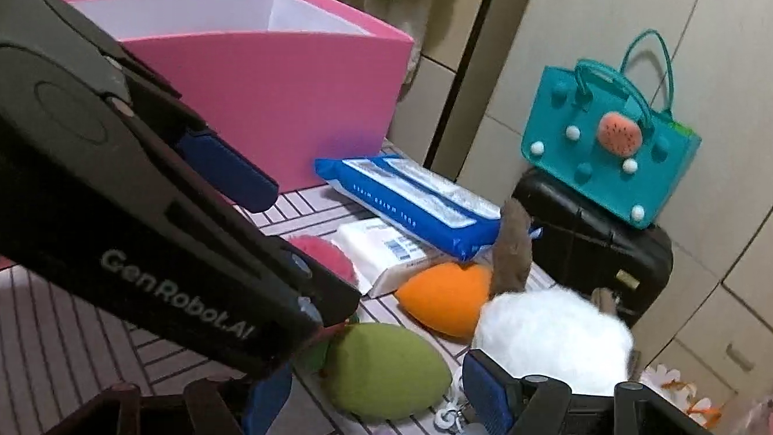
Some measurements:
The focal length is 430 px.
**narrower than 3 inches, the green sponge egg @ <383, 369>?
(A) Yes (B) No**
A

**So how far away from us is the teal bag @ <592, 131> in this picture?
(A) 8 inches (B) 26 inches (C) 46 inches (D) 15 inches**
B

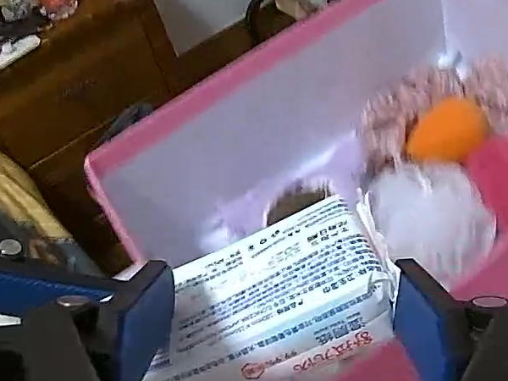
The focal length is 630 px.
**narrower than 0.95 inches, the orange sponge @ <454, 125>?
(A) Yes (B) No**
B

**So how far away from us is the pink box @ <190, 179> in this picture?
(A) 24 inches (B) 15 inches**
B

